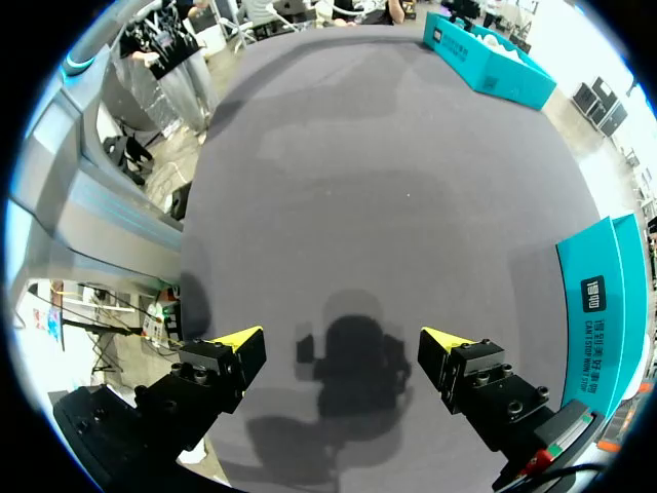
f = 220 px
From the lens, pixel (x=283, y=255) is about 10.7 in away.
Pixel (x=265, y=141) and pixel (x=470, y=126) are 15.4 in apart.
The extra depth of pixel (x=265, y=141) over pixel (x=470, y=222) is 2.4 in.
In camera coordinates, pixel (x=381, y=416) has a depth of 8.3 in.
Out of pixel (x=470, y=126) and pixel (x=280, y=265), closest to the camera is pixel (x=280, y=265).
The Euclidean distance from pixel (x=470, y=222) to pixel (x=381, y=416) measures 11.3 in.
